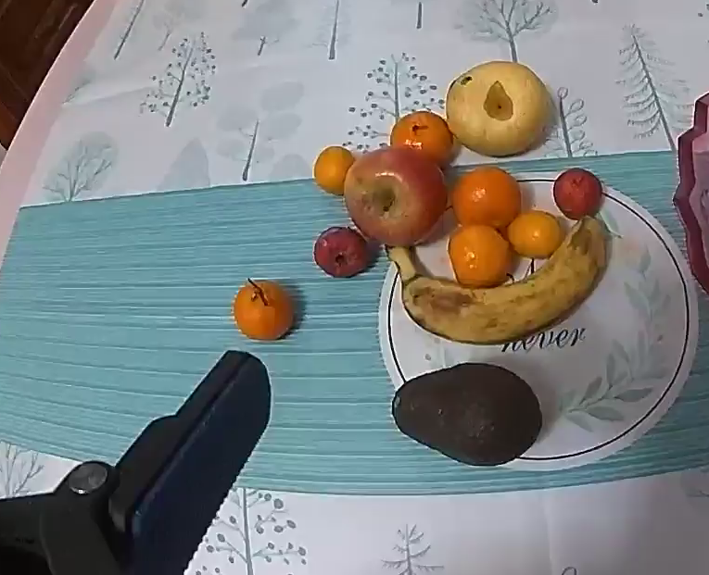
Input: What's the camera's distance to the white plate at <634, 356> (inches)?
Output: 12.6
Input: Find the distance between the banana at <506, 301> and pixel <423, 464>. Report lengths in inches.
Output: 4.3
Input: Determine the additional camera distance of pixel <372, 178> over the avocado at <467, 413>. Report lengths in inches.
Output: 2.5
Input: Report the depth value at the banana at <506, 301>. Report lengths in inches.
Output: 12.8
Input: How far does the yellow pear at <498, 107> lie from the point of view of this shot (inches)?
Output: 14.6
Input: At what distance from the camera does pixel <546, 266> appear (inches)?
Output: 13.2
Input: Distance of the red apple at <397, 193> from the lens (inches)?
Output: 13.6
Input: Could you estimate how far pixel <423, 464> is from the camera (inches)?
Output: 13.0
